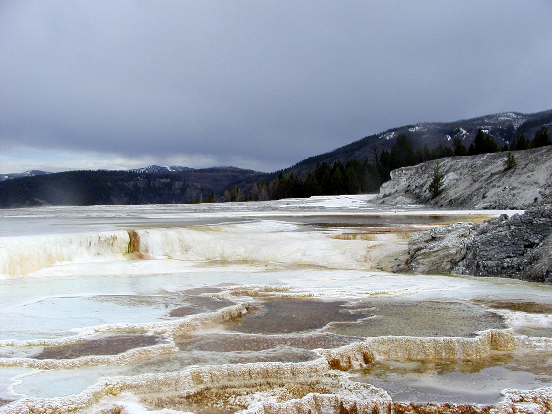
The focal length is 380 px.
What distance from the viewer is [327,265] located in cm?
1095

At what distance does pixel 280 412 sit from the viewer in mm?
3332

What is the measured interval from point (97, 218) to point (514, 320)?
67.9 ft

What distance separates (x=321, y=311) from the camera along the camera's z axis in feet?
20.1

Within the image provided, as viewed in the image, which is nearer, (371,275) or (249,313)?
(249,313)

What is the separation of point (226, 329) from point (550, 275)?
6.97 meters

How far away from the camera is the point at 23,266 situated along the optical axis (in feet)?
31.9

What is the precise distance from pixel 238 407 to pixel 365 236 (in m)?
10.2

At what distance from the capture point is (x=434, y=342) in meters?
4.70

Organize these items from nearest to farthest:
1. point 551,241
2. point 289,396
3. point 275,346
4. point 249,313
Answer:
1. point 289,396
2. point 275,346
3. point 249,313
4. point 551,241

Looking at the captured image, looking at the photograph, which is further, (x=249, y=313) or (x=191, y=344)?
(x=249, y=313)

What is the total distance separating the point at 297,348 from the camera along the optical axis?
4.54 meters

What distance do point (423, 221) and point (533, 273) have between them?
1034 cm

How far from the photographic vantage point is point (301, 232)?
14477 millimetres

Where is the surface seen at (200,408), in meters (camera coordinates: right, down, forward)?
(-0.68, 1.82, 3.45)

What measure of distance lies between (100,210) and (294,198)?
36193 mm

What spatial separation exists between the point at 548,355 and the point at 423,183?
123ft

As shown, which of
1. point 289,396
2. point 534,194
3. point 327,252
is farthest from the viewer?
point 534,194

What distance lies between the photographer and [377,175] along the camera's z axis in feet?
216

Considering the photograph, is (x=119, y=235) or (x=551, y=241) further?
(x=119, y=235)

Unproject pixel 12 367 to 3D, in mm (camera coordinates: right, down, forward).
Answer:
(-2814, 1719, 4082)

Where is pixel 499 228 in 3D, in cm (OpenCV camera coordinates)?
(582, 55, 995)

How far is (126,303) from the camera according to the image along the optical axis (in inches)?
257
